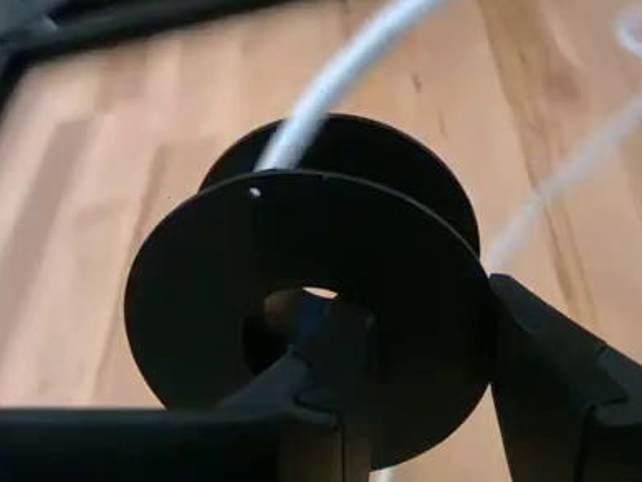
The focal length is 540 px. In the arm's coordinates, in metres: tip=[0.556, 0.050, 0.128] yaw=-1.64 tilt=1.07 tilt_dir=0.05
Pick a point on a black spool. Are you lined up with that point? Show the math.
Black spool: at (308, 305)
Going straight down, the gripper lands at: (435, 304)
Offset right in the picture ≈ -0.023 m
Offset up in the picture ≈ -0.004 m
Picture right, in the arm's axes = (cos(yaw), sin(yaw)) = (cos(-1.64), sin(-1.64)) = (-0.069, -0.998)
Picture up, in the arm's axes = (-sin(yaw), cos(yaw)) = (0.998, -0.069)
Move = offset right × picture right + offset up × picture up = -0.023 × (-0.069, -0.998) + (-0.004) × (0.998, -0.069) = (-0.002, 0.023) m
New position = tip + move = (0.556, 0.050) + (-0.002, 0.023) = (0.554, 0.073) m
Length of the move = √((-0.002)² + 0.023²) = 0.023 m
Lined up (within 0.02 m)? 0.023 ≥ 0.02, so no
